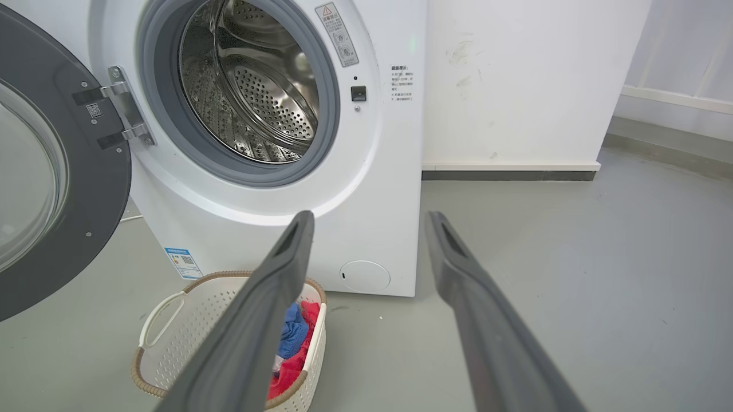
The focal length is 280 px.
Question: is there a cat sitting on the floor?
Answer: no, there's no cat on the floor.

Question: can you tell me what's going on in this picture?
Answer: a gripper is pointed at a white front-loading washing machine with its door open, and a laundry basket with some red and blue clothes sits on the grey floor in front of it.

Question: What is the distance between the camera and pixel <86, 183>? I need it in centimetres.
Answer: 44.4

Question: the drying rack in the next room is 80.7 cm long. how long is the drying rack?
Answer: 80.7 cm

Question: Please report the distance between the lens and pixel <669, 95>. I need it in centimetres.
Answer: 116.3

Question: Looking at this photo, what's the depth of the washing machine door near <51, 171>? I need it in centimetres.
Answer: 40.2

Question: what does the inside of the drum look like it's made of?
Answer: it looks like shiny metal, probably stainless steel.

